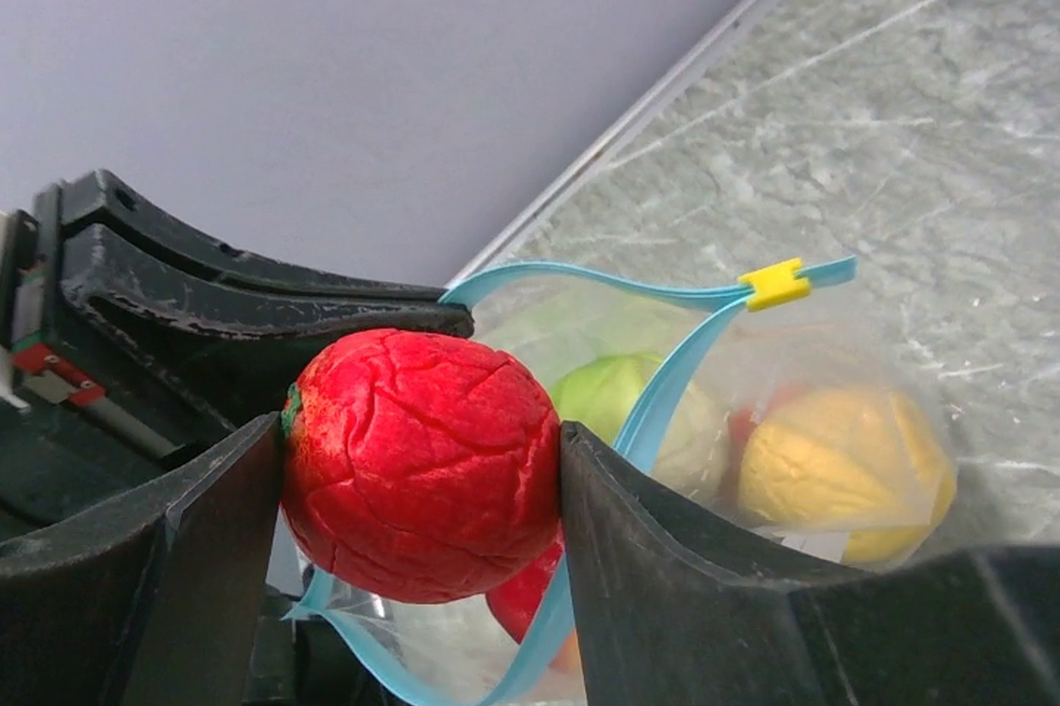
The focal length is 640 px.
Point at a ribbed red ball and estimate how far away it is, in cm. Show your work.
Position in the image: (419, 416)
Endpoints: (286, 465), (558, 465)
Span in the image = 558 - 286 = 272 px
Real span ≈ 5.7 cm
Distance = focal length · real span / span in the image = 640 · 5.7 / 272 = 13.4 cm
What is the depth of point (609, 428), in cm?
27.8
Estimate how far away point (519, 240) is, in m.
0.558
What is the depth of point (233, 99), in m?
0.459
